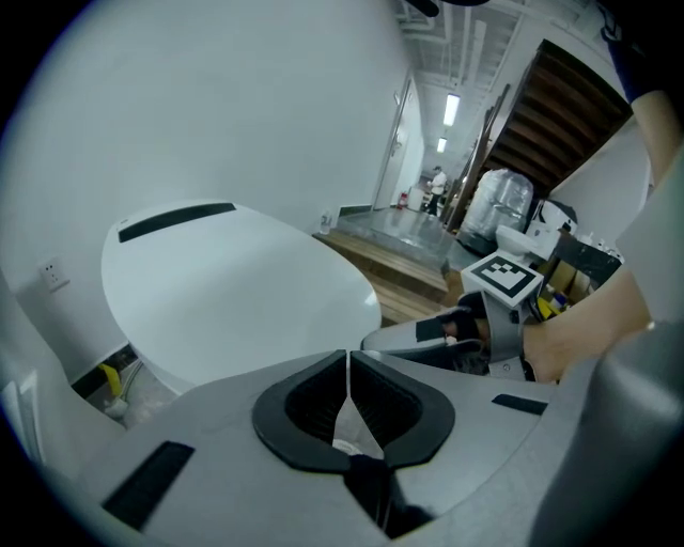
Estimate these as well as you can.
Query: depth of the person @ (436,188)
Roughly is fine. Reply in plain English.
Result: Maybe 401 cm.
Query: For the spot at (297,227) and the spot at (440,322), whose distance to the camera is larger? Reply in plain English.
Result: the spot at (297,227)
Query: Tell me the distance from the viewpoint to the spot at (418,381). Roughly is fine. Reply in plain English.
Result: Roughly 6 cm from the viewpoint.
Query: Measure how far the spot at (486,237) and the person @ (436,188) are from each other. Roughly is fine. Reply in plain English.
Result: Somewhere around 339 cm.
Query: Distance from camera: which is greater, the spot at (439,187) or the spot at (389,154)? Reply in plain English.
Result: The spot at (439,187) is the farther one.
Query: Of the spot at (486,237) and the spot at (213,173), which lies nearer to the camera? Reply in plain English.
Result: The spot at (213,173) is nearer the lens.
